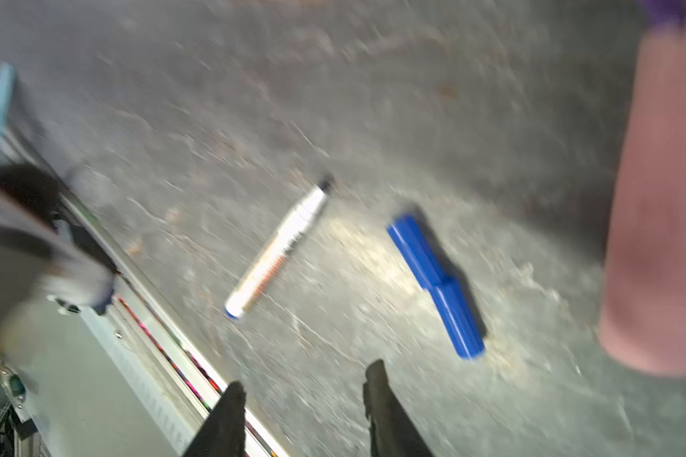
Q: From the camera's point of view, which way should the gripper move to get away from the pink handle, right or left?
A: left
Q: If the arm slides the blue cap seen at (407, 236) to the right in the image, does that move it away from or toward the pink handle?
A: toward
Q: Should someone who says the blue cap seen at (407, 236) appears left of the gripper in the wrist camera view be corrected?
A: yes
